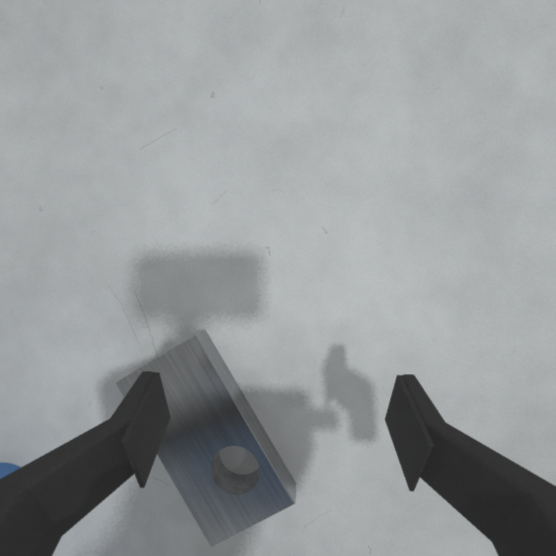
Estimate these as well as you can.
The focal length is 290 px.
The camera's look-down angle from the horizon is 85°.
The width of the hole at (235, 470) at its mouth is 2.4 centimetres.
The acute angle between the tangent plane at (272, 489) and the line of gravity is 90°.
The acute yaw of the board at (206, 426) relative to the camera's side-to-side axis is 59°.
